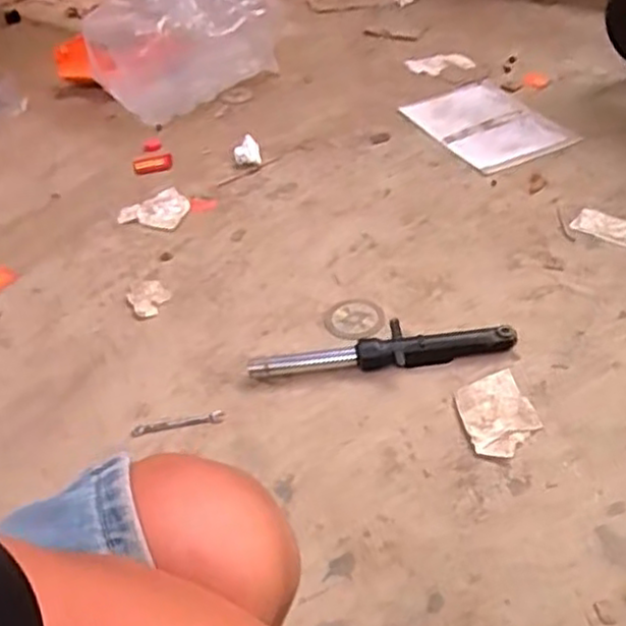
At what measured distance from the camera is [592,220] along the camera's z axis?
125.1 centimetres

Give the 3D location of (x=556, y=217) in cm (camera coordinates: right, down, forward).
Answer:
(43.3, -17.0, 127.9)

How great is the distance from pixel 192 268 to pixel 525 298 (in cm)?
54.9

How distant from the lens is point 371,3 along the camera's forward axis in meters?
2.27

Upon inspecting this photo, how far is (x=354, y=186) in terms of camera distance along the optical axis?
140.4 centimetres

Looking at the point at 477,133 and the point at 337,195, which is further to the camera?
the point at 477,133

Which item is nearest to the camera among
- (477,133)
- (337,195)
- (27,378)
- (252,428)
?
(252,428)

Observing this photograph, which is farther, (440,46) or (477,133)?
(440,46)

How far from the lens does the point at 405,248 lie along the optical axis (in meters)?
1.23

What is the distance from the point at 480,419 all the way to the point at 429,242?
407 millimetres

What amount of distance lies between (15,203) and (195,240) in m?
0.36

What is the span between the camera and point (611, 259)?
1.17 metres

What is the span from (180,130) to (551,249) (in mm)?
846

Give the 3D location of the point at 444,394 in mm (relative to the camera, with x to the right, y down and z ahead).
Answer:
(177, 109, 973)

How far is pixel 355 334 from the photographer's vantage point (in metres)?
1.08

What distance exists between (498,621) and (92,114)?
138.0 centimetres

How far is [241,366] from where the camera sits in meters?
1.04

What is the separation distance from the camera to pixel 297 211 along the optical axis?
1.36 m

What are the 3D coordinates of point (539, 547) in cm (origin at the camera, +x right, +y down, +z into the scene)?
(25.2, 26.0, 79.7)

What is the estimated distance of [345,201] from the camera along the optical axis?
1.37 meters

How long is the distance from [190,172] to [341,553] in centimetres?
88.9

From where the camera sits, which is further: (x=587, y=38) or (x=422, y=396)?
(x=587, y=38)

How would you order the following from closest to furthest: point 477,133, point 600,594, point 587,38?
point 600,594, point 477,133, point 587,38
